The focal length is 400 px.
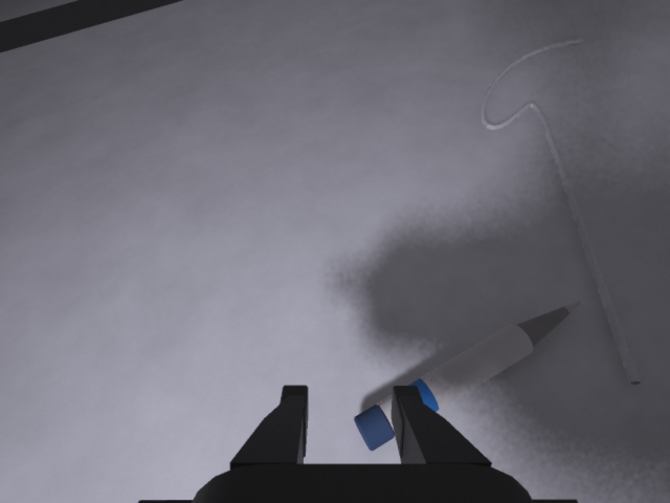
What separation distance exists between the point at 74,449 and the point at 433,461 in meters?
0.230

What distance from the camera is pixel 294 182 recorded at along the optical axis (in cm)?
35.8

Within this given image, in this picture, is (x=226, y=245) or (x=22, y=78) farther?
(x=22, y=78)

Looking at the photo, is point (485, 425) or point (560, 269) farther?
point (560, 269)

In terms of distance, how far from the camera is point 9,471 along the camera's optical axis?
234mm

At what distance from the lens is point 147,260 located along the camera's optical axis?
0.324m

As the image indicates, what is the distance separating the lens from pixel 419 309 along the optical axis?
0.858 ft

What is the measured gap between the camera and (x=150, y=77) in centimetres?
53.3

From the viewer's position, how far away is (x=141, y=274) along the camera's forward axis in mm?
316

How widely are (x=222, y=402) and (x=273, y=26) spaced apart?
53.1 centimetres

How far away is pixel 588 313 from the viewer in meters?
0.243

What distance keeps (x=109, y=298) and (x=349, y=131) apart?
0.254m

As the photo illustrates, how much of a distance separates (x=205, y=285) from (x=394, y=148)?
0.203 meters

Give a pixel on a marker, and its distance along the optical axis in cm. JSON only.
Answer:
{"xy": [464, 372], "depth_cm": 21.4}

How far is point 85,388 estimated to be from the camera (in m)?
0.261

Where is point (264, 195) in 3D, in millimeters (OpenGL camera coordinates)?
(-62, 49, -353)

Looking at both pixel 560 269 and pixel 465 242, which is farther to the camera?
pixel 465 242

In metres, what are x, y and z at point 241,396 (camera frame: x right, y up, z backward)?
(-0.056, -0.087, -0.242)
